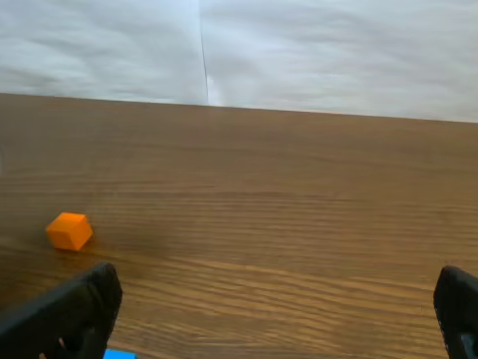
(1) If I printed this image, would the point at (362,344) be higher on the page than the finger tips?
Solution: No.
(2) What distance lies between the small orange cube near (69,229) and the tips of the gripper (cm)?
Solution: The small orange cube near (69,229) lies roughly 29.9 centimetres from the fingertips.
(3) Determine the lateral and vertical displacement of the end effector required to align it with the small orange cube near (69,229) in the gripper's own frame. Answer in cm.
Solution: In the tool frame, pointing the fingers straight at the small orange cube near (69,229) calls for a shift of 20.7 centimetres to the left and 11.7 centimetres down.
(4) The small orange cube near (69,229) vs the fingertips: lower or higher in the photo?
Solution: The small orange cube near (69,229) is higher in the photo.
